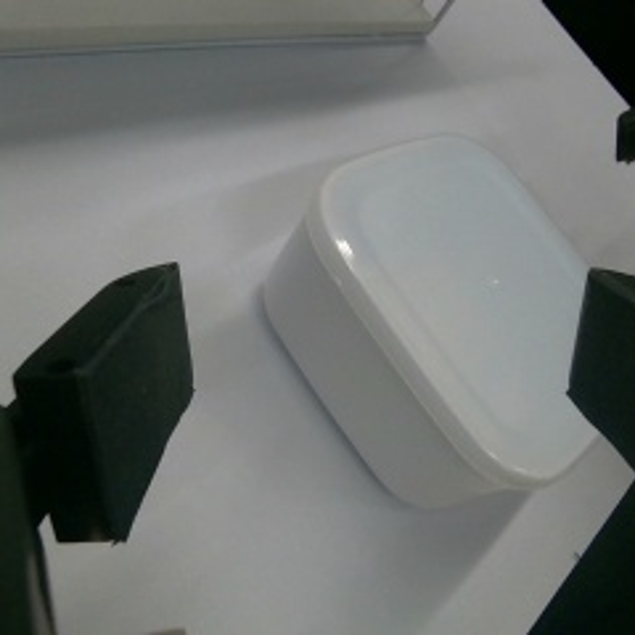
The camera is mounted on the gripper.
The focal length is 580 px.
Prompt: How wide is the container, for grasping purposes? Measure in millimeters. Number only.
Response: 118

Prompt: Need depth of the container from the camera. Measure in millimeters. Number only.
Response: 184

